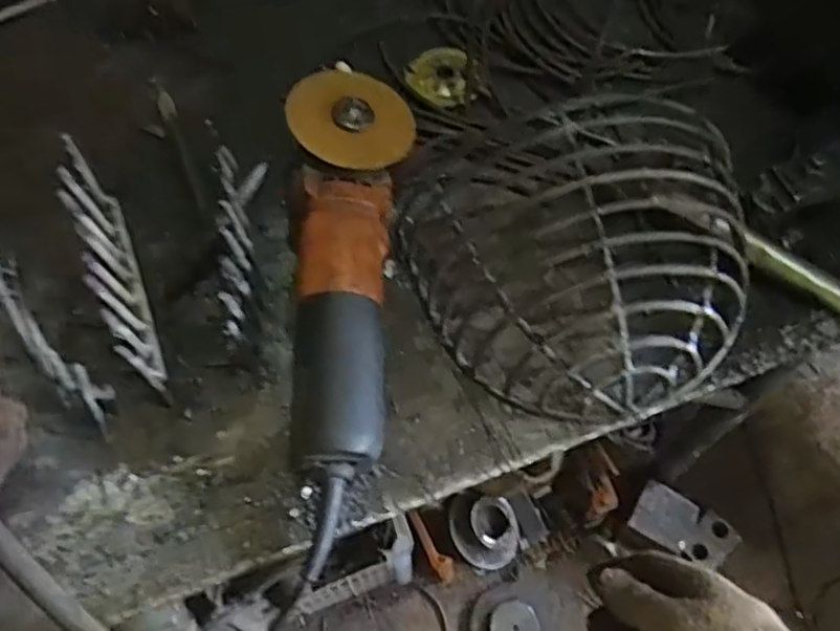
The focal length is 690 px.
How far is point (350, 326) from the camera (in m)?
0.42
